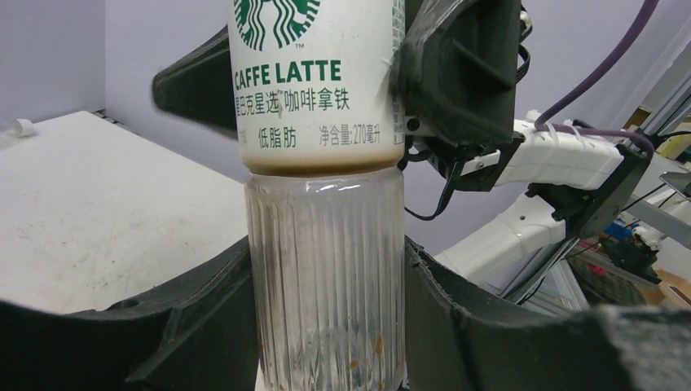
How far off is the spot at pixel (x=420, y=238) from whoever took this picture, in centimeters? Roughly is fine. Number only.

79

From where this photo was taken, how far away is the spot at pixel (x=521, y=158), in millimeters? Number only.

322

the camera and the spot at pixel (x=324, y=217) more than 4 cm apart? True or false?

True.

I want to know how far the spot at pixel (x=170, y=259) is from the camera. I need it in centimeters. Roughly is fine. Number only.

55

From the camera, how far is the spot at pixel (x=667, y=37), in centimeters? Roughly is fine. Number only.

58

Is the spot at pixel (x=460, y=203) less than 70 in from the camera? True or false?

True.

